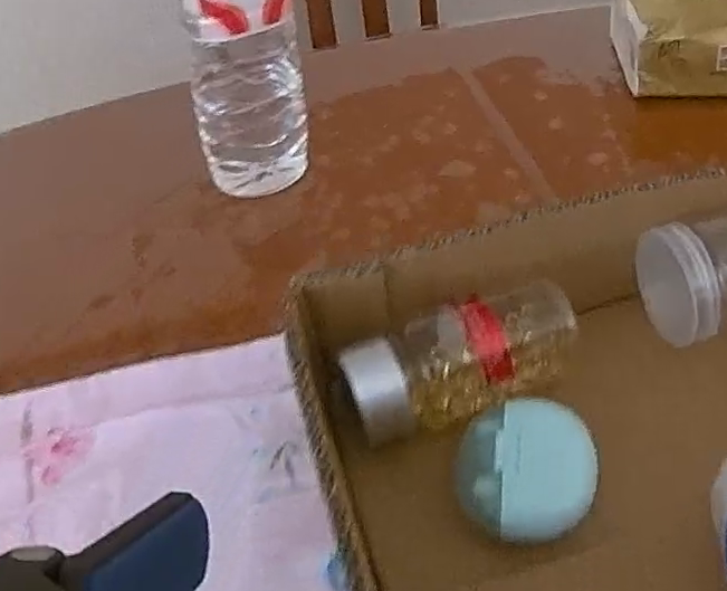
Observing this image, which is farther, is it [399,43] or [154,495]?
[399,43]

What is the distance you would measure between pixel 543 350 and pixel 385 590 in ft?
0.356

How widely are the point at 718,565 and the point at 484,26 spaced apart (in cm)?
47.1

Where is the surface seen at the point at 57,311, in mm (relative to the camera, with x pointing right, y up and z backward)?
(-169, -8, -435)

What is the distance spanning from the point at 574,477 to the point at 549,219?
0.108 m

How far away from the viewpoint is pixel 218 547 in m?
0.312

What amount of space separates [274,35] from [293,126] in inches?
2.35

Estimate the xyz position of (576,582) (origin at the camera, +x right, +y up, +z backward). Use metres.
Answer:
(0.072, -0.100, -0.270)

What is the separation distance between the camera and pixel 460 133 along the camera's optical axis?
513mm

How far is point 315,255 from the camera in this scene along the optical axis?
1.452 ft

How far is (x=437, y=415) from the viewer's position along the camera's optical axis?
30.8 cm

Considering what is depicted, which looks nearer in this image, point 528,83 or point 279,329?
point 279,329

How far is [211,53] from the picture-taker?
42.3cm

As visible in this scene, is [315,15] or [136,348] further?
[315,15]

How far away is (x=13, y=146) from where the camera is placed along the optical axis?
0.577m

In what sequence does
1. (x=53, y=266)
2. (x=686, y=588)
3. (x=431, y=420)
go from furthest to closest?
(x=53, y=266) → (x=431, y=420) → (x=686, y=588)

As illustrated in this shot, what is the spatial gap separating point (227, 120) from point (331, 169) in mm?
77

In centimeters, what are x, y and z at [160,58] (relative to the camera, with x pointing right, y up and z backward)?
(-32.2, 36.5, -123.2)

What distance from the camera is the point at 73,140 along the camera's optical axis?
57.0 cm

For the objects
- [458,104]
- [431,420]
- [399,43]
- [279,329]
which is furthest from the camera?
[399,43]

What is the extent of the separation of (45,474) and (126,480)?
1.64 inches

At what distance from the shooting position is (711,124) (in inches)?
19.45

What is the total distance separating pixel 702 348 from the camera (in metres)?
0.342
